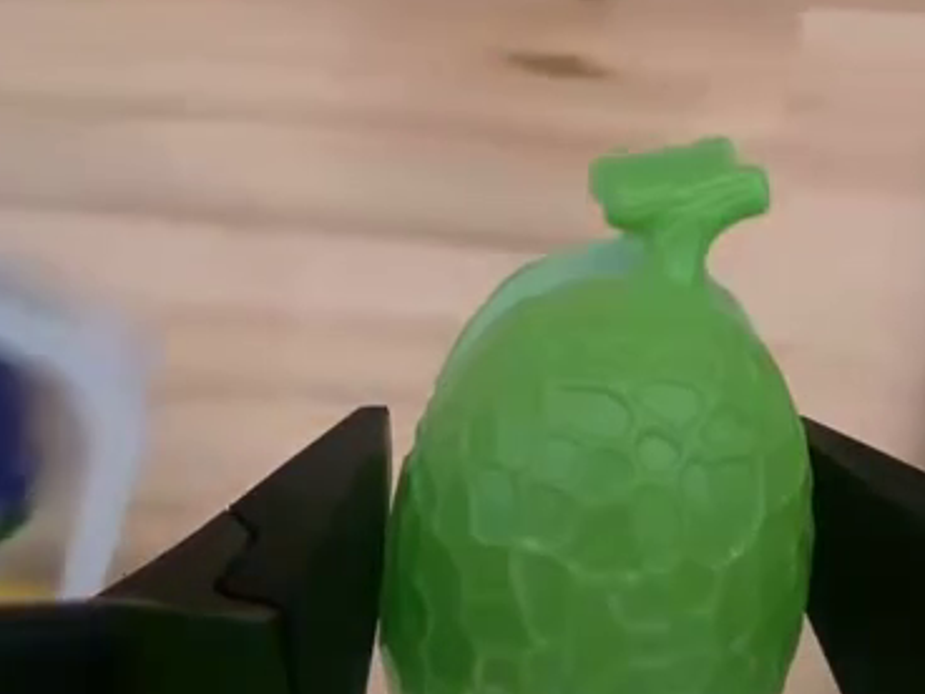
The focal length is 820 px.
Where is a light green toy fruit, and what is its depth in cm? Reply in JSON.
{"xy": [602, 456], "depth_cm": 8.0}
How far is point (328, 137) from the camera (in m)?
0.229
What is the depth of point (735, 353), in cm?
8.9
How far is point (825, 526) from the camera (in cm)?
9.5
